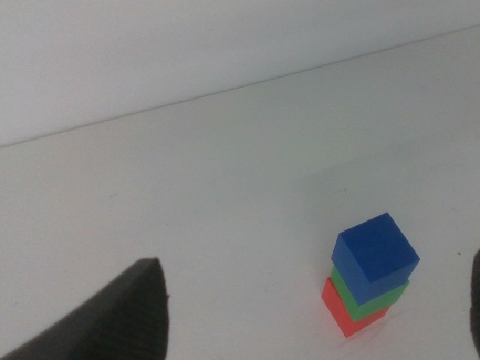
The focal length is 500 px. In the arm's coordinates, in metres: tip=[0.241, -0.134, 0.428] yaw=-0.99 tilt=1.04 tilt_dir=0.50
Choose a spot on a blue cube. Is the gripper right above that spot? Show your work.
Blue cube: pixel (375, 255)
Going straight down, the gripper lands: below the picture
Gap right in the picture ≈ 0.082 m
Gap up in the picture ≈ 0.146 m
Picture right, in the arm's axes = (cos(yaw), sin(yaw)) = (cos(-0.99), sin(-0.99)) = (0.549, -0.836)
Picture up, in the arm's axes = (-sin(yaw), cos(yaw)) = (0.836, 0.549)
Move = gap right · picture right + gap up · picture up = 0.082 · (0.549, -0.836) + 0.146 · (0.836, 0.549) = (0.167, 0.012) m
Target = tip + move = (0.241, -0.134) + (0.167, 0.012) = (0.408, -0.122) m
Distance to move = √(0.167² + 0.012²) = 0.167 m
Lined up (within 0.02 m)? 0.167 ≥ 0.02, so no
